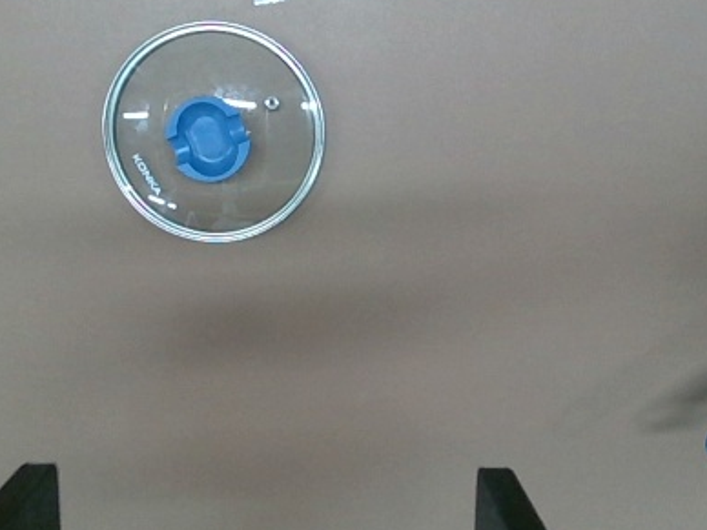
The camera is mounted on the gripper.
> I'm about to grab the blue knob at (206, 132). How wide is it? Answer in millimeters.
Something like 52 millimeters.
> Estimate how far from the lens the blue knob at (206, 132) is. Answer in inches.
The camera is 19.8 inches from the blue knob at (206, 132).
